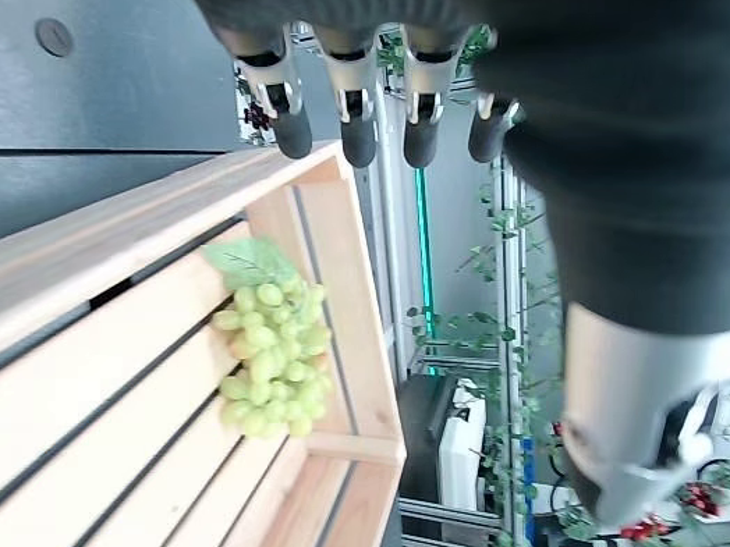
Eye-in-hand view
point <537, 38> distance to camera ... 2 in
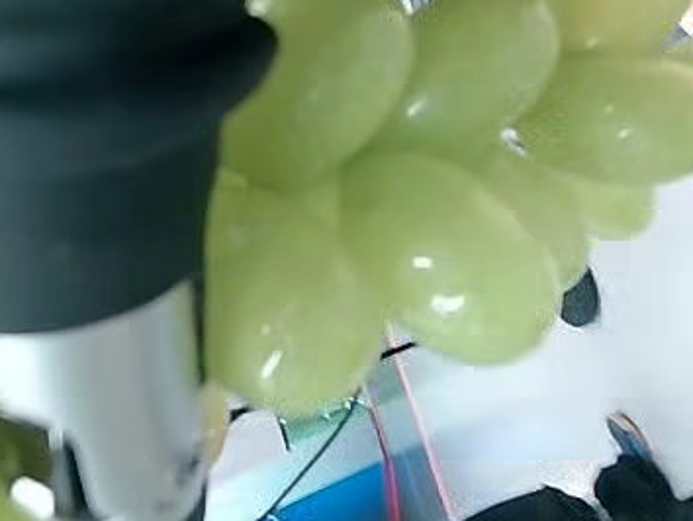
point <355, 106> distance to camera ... 3 in
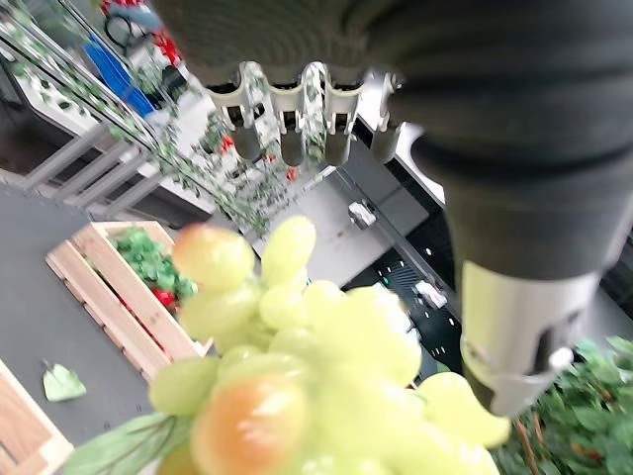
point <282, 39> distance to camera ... 3 in
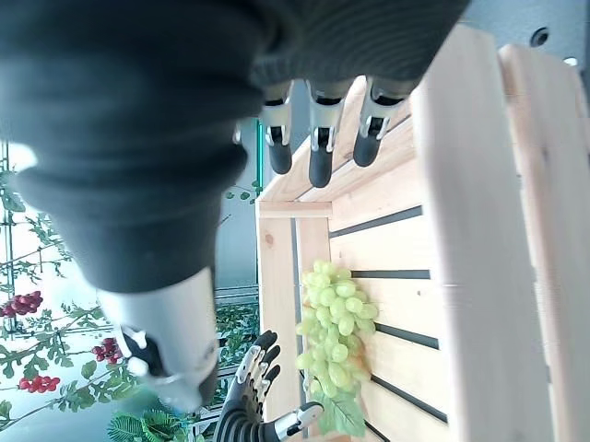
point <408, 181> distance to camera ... 12 in
